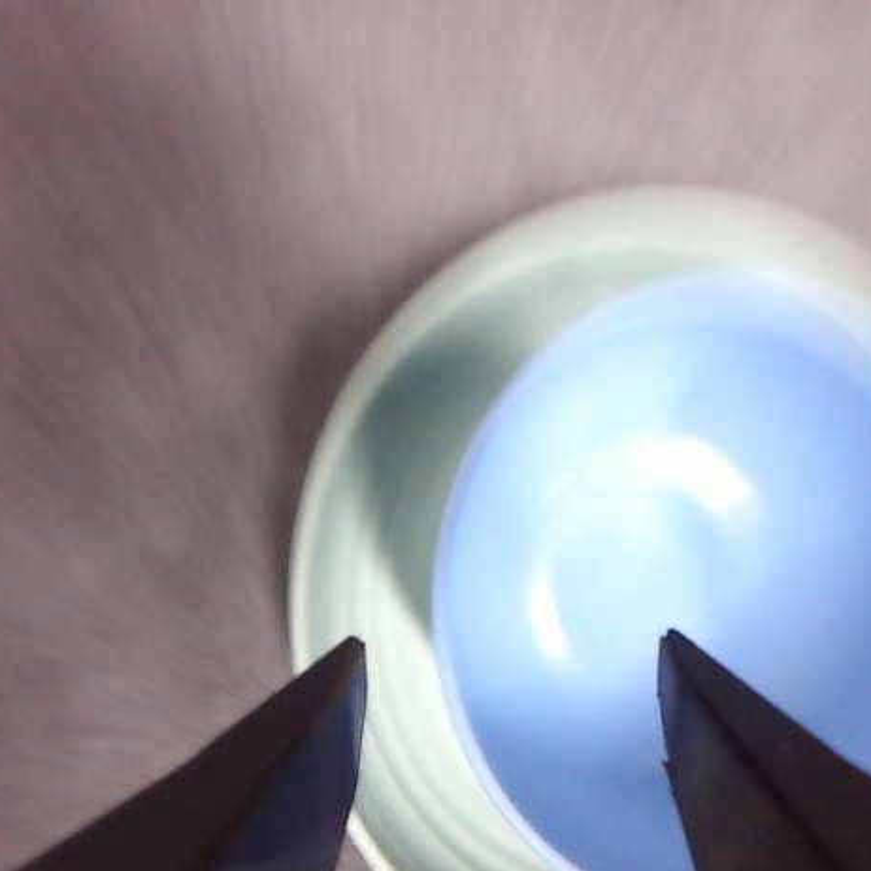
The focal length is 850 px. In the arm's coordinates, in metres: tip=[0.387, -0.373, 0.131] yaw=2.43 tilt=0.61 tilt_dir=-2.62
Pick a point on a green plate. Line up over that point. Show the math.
Green plate: pixel (368, 489)
Where the gripper would land: (431, 649)
Error right in the picture: about -0.018 m
Error up in the picture: about 0.039 m
Picture right, in the arm's axes = (cos(yaw), sin(yaw)) = (cos(2.43), sin(2.43)) = (-0.757, 0.653)
Picture up, in the arm's axes = (-sin(yaw), cos(yaw)) = (-0.653, -0.757)
Move = error right * picture right + error up * picture up = -0.018 * (-0.757, 0.653) + 0.039 * (-0.653, -0.757) = (-0.012, -0.041) m
Goal = tip + move = (0.387, -0.373) + (-0.012, -0.041) = (0.375, -0.414) m
Distance to move = sqrt((-0.012)^2 + (-0.041)^2) = 0.043 m
Lined up before moving (within 0.02 m)? 0.043 >= 0.02, so no
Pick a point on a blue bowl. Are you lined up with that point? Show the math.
Blue bowl: pixel (707, 568)
Where the gripper would land: (431, 649)
Error right in the picture: about 0.081 m
Error up in the picture: about 0.022 m
Picture right, in the arm's axes = (cos(yaw), sin(yaw)) = (cos(2.43), sin(2.43)) = (-0.757, 0.653)
Picture up, in the arm's axes = (-sin(yaw), cos(yaw)) = (-0.653, -0.757)
Move = error right * picture right + error up * picture up = 0.081 * (-0.757, 0.653) + 0.022 * (-0.653, -0.757) = (-0.076, 0.036) m
Goal = tip + move = (0.387, -0.373) + (-0.076, 0.036) = (0.311, -0.337) m
Distance to move = sqrt((-0.076)^2 + 0.036^2) = 0.084 m
Lined up (within 0.02 m)? 0.084 >= 0.02, so no
